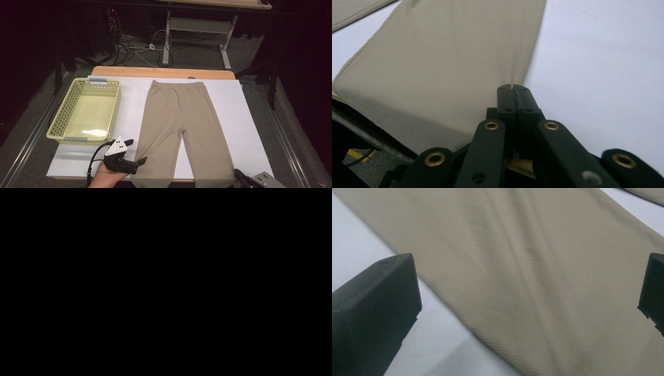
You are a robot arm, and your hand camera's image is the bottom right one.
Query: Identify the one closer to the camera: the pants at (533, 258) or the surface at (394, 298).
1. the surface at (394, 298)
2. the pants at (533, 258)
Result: 1
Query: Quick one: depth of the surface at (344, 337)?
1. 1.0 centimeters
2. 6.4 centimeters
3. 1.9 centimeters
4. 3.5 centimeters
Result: 2
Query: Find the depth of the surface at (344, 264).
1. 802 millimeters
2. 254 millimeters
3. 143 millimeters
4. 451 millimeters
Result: 3
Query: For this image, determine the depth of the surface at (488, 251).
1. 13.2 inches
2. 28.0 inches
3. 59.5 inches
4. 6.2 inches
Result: 4
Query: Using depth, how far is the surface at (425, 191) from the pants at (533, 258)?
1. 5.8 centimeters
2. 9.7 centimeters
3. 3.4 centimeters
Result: 2
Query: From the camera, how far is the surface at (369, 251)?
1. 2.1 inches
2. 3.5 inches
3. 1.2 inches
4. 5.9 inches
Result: 4
